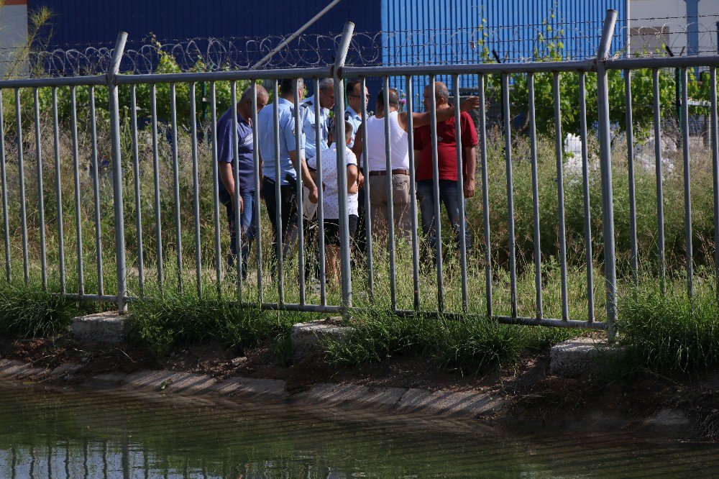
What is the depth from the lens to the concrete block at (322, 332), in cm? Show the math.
Opposite edges: (291, 345), (352, 328)
Actual size parallel to the image plane ≈ 37.0 cm
Size in the image = √((352 - 291)² + (345 - 328)²) = 63 px
Focal length ≈ 1970 px
Distance from the camera = focal length × actual size / size in the image = 1970 × 37.0 / 63 = 1157.0 cm
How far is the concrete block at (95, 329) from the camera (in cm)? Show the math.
Opposite edges: (70, 326), (124, 332)
Actual size parallel to the image plane ≈ 36.1 cm
Size in the image = √((124 - 70)² + (332 - 326)²) = 54 px
Distance from the camera = focal length × actual size / size in the image = 1970 × 36.1 / 54 = 1317.0 cm
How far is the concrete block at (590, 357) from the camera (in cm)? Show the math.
Opposite edges: (549, 358), (623, 353)
Actual size parallel to the image plane ≈ 38.2 cm
Size in the image = √((623 - 549)² + (358 - 353)²) = 74 px
Distance from the camera = focal length × actual size / size in the image = 1970 × 38.2 / 74 = 1016.9 cm
